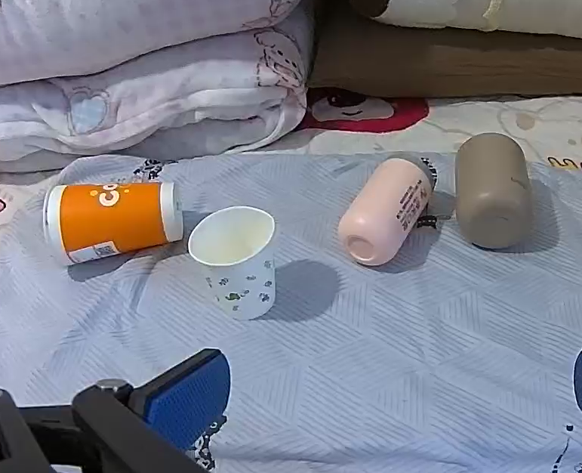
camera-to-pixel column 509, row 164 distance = 51.8 cm
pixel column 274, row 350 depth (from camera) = 47.8 cm
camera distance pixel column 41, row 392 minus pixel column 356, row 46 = -28.0 cm
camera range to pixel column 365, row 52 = 73.8 cm
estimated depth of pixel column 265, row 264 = 47.0 cm
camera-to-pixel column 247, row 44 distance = 67.1 cm
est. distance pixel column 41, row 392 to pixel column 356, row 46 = 58.0 cm
